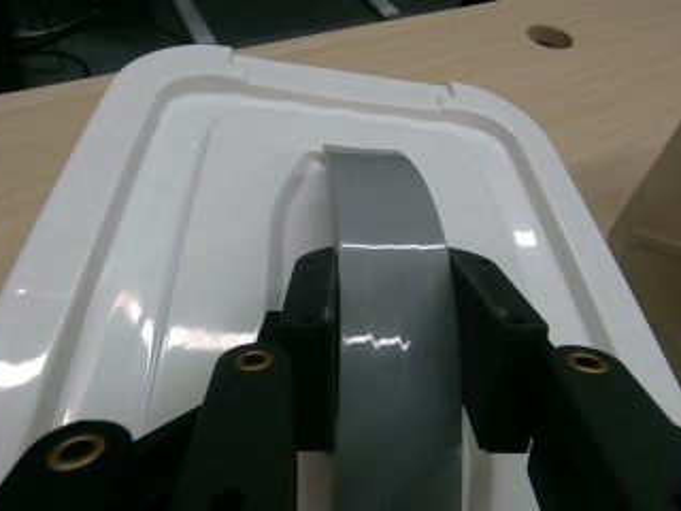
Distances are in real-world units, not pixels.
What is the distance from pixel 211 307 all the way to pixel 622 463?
0.112 metres

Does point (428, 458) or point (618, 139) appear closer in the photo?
point (428, 458)

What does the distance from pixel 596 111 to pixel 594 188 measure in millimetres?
109

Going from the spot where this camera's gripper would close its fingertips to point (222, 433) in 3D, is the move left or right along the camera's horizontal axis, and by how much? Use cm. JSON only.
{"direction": "left", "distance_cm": 2.7}

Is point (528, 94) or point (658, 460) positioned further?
point (528, 94)

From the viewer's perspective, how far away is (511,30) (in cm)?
48.9

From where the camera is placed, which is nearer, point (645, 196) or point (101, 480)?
point (101, 480)

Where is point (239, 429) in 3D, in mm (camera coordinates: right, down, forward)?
(-12, 21, 56)

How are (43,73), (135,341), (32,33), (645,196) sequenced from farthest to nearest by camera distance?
1. (32,33)
2. (43,73)
3. (645,196)
4. (135,341)

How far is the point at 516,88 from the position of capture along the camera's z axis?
0.421 metres

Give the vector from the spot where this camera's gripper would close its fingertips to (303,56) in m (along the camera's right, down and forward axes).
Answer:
(-0.047, -0.190, 0.312)

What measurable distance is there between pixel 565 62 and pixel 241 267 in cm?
44.6

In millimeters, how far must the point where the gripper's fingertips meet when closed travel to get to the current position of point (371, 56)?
377

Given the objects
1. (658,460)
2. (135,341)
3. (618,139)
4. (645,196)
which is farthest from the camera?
(618,139)

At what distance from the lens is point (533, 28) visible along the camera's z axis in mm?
496

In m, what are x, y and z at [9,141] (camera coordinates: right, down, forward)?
(-0.233, -0.080, 0.326)

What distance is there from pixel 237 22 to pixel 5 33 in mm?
777

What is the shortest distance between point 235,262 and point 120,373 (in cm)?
5.4

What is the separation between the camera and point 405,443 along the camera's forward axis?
0.082m

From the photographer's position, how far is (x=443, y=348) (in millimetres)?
89

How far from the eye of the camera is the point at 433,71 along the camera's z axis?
427 millimetres

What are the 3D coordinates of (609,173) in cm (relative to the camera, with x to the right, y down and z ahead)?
(21.4, -6.5, 36.0)

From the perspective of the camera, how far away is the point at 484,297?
0.268ft

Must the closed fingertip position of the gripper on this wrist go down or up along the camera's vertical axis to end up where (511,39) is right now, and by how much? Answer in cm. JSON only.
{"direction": "up", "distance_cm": 23.4}

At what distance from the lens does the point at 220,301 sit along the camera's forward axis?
0.461ft

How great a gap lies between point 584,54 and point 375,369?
0.516 metres

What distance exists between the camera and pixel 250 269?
154 millimetres
